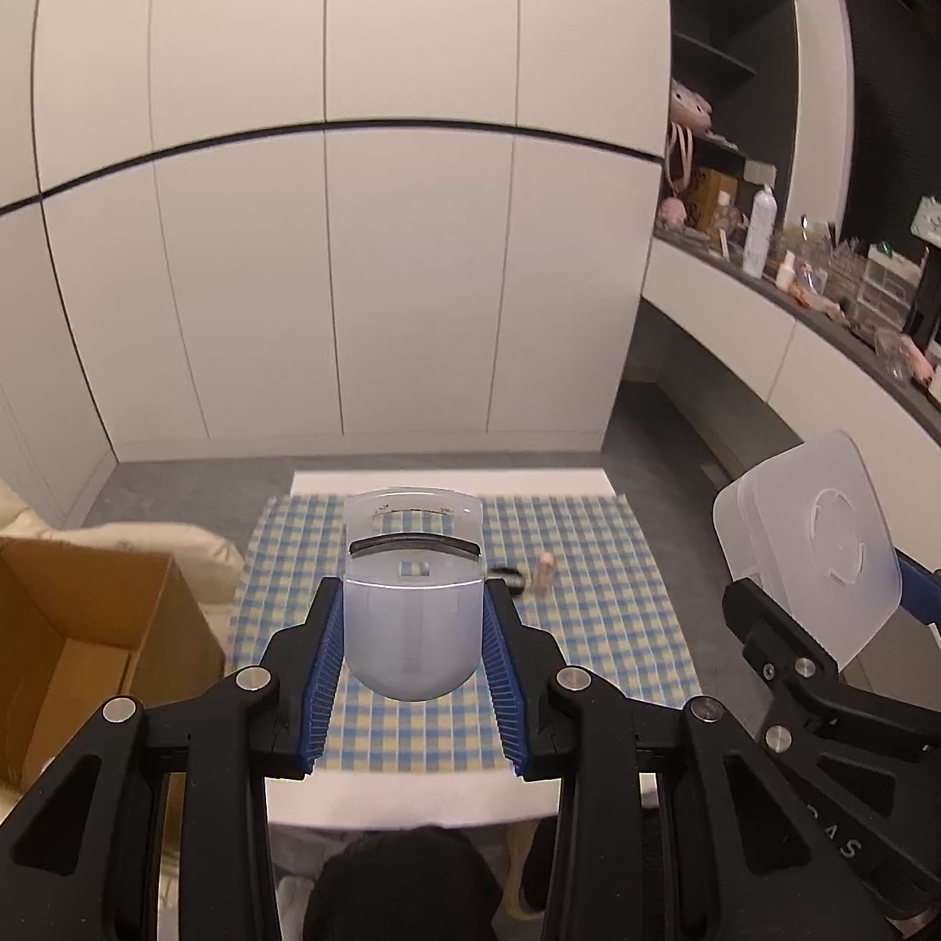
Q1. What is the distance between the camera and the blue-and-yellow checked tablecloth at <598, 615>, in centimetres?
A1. Its depth is about 55.1 centimetres.

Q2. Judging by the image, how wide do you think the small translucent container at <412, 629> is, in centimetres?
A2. 3.5 centimetres

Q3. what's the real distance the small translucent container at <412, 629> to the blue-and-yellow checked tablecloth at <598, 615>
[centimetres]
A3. My estimate is 53.2 centimetres.

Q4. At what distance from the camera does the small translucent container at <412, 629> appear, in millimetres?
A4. The small translucent container at <412, 629> sits about 104 millimetres away.

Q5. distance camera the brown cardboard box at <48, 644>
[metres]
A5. Maybe 0.476 metres.

